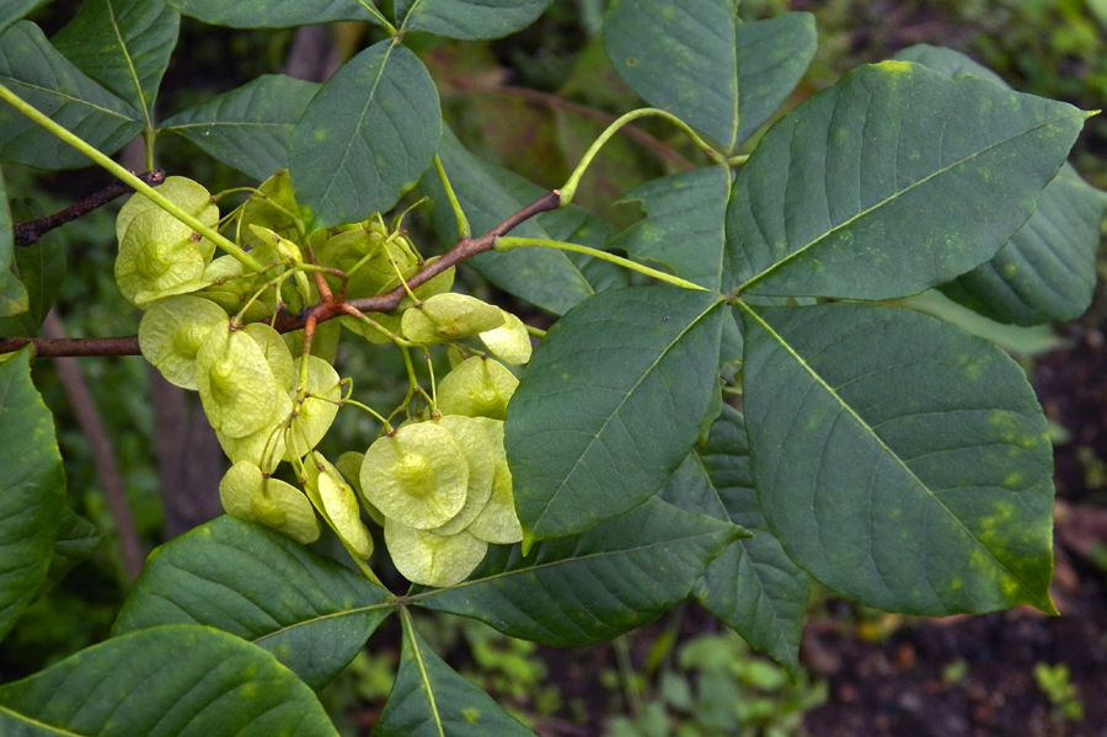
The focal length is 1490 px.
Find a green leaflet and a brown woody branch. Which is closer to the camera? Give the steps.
Green leaflet: at (892, 185), depth ≈ 29.0 cm
Brown woody branch: at (79, 209), depth ≈ 32.4 cm
Depths: 29.0 < 32.4
Closer to the camera: green leaflet
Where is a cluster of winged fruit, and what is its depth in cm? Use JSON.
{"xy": [304, 385], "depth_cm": 29.2}
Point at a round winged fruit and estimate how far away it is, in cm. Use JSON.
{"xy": [501, 497], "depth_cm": 30.3}
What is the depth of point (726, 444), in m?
0.36
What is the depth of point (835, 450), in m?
0.28
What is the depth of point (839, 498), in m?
0.27
